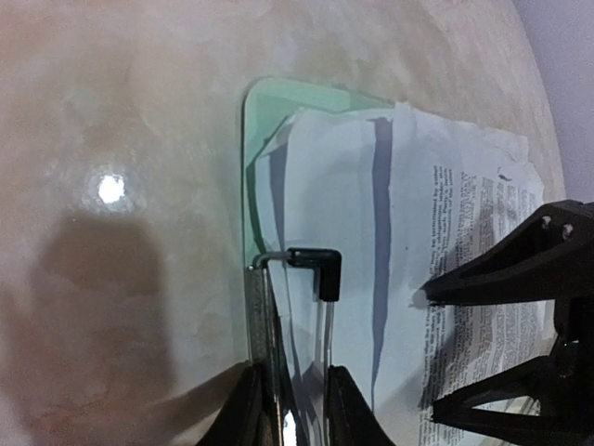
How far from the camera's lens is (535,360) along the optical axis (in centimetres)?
12.8

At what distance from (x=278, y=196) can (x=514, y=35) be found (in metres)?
0.538

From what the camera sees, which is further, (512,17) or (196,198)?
(512,17)

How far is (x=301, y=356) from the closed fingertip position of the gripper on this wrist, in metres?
0.009

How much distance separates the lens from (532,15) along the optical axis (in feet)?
1.477

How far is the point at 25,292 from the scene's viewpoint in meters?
0.062

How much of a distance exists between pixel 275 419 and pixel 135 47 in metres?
0.131

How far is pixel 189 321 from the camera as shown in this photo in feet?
0.288

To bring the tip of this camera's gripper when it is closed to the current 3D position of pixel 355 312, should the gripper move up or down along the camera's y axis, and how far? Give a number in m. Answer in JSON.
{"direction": "up", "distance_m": 0.018}

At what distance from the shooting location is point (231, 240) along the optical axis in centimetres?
9.7

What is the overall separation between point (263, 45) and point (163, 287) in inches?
3.65

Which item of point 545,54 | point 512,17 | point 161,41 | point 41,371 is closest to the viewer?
point 41,371

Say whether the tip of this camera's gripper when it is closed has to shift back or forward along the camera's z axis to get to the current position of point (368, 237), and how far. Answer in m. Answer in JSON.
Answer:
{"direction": "forward", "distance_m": 0.024}

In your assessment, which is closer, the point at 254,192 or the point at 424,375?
the point at 254,192

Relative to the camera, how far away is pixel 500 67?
274 millimetres

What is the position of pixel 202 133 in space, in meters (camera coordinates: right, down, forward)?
(-0.029, -0.027, 0.094)

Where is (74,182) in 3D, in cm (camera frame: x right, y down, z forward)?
(-6.0, -1.0, 7.2)

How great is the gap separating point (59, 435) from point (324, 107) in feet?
0.489

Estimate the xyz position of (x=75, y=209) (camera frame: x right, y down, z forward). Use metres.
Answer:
(-0.060, -0.002, 0.072)

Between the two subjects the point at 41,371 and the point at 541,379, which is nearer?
the point at 41,371

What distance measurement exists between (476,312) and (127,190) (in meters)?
0.181

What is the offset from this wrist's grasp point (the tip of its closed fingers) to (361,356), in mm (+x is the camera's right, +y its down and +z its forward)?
(25, 0, 19)

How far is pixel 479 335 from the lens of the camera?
0.516 ft

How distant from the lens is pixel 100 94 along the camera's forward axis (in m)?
0.076

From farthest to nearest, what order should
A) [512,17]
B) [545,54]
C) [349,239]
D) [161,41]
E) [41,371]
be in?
[545,54]
[512,17]
[349,239]
[161,41]
[41,371]

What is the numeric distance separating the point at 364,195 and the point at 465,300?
56 mm

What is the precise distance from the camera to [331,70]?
0.414 feet
